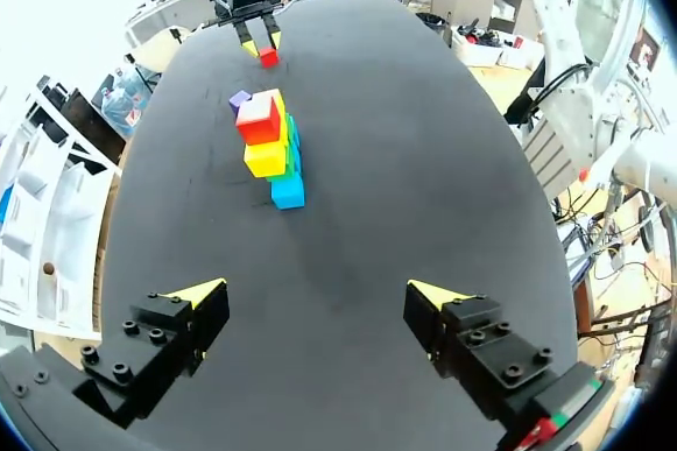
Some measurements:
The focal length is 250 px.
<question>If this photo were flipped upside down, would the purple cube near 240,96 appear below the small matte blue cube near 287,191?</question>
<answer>yes</answer>
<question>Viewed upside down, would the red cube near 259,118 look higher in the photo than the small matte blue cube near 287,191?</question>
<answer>no</answer>
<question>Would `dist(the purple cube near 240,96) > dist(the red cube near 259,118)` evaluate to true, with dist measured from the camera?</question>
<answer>yes</answer>
